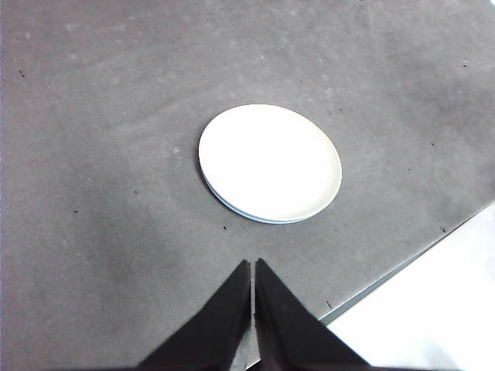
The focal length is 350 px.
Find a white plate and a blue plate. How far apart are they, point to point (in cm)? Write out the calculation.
White plate: pixel (270, 162), depth ≈ 50.9 cm
Blue plate: pixel (232, 208), depth ≈ 46.5 cm
Gap in the image plane ≈ 8.2 cm
Depth gap = 50.9 - 46.5 = 4.4 cm
Total distance = sqrt(gap in the image plane^2 + depth gap^2) = sqrt(8.2^2 + 4.4^2) = 9.3 cm
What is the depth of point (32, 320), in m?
0.360
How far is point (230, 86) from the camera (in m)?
0.576
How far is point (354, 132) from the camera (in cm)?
57.5
